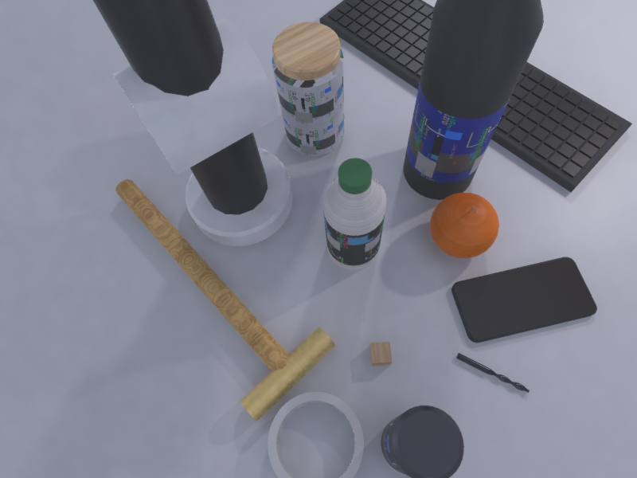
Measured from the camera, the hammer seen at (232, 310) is 50.3 cm away.
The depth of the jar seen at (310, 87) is 48.8 cm.
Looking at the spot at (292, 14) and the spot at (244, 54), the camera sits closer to the spot at (244, 54).
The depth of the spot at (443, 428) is 34.3 cm.
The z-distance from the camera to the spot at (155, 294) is 54.3 cm.
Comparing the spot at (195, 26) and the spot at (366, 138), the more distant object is the spot at (366, 138).
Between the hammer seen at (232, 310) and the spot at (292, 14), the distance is 48.3 cm.
